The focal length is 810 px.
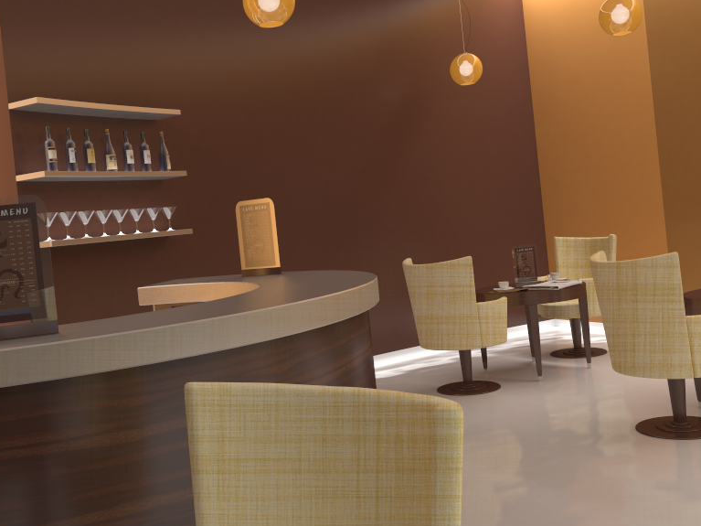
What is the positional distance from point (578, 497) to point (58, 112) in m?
3.82

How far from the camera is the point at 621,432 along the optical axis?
471 centimetres

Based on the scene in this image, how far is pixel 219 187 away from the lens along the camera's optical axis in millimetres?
6396

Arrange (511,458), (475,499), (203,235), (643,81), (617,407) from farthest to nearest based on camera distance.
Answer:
(643,81) > (203,235) > (617,407) > (511,458) > (475,499)

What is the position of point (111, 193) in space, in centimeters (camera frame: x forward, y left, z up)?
(557, 166, 48)

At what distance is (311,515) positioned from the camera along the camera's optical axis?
5.81 feet

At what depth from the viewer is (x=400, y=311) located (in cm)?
770

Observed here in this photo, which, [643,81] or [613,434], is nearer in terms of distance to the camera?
[613,434]

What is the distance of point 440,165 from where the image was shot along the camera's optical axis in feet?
26.3

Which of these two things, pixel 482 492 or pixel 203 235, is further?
pixel 203 235

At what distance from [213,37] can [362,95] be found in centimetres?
164

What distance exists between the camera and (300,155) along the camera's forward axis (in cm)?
701

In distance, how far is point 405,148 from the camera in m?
7.76

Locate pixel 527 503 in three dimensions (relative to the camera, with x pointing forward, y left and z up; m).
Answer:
(3.73, -0.80, -1.08)

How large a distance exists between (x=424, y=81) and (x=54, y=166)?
4.09 meters

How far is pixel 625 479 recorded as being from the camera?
3927mm

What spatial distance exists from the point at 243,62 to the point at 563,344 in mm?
3919

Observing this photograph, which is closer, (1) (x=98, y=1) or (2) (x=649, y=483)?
(2) (x=649, y=483)

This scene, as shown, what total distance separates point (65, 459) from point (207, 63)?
4676 millimetres

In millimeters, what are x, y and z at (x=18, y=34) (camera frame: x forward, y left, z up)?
(4957, 2084, 1435)

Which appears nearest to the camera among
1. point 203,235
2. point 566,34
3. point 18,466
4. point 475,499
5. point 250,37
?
point 18,466

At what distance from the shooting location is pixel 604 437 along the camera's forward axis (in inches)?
182

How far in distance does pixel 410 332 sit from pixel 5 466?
5807 mm
